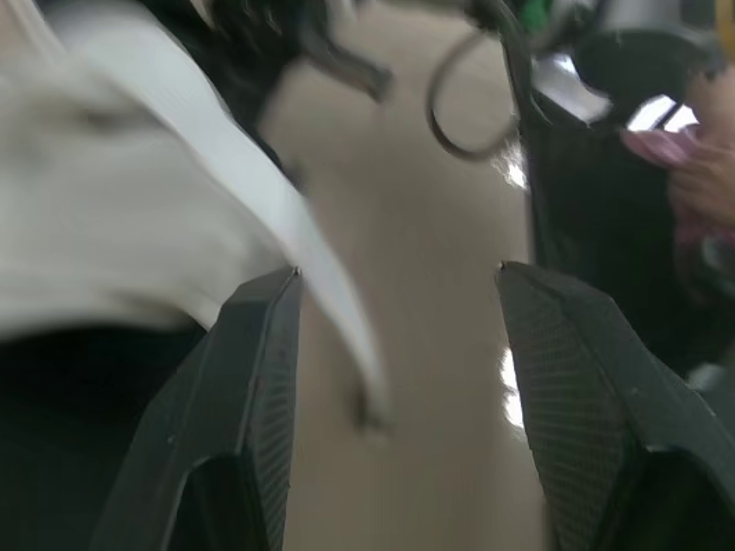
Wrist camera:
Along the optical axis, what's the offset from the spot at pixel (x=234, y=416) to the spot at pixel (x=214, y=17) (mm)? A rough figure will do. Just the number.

169

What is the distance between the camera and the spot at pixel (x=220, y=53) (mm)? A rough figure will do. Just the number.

248

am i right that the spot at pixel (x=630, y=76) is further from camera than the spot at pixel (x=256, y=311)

yes

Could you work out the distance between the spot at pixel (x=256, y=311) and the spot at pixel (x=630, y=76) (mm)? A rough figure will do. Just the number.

341

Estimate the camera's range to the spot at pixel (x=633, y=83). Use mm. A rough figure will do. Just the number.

342

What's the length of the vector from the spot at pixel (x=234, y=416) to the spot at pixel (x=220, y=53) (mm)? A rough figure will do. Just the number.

229

